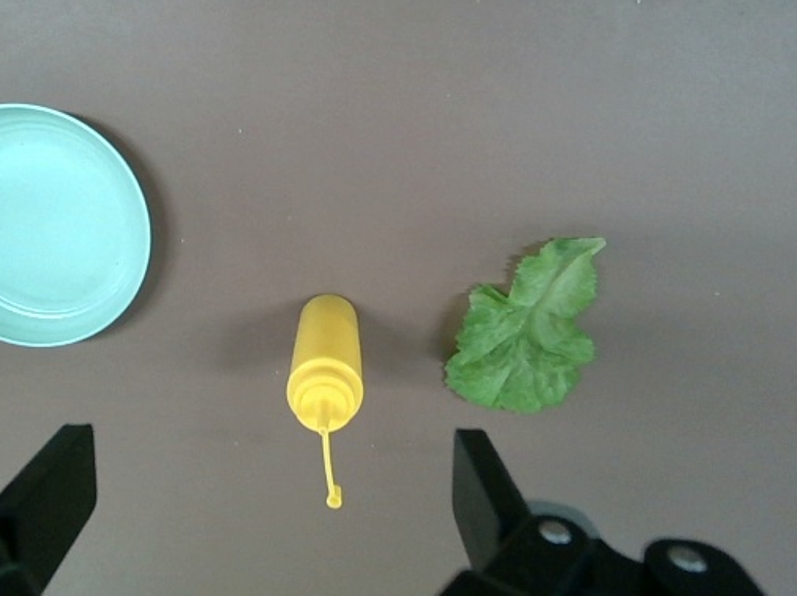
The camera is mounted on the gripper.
the mint green plate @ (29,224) separation from fingertips: 0.411 metres
gripper nearer the green lettuce leaf vs the yellow squeeze bottle: the yellow squeeze bottle
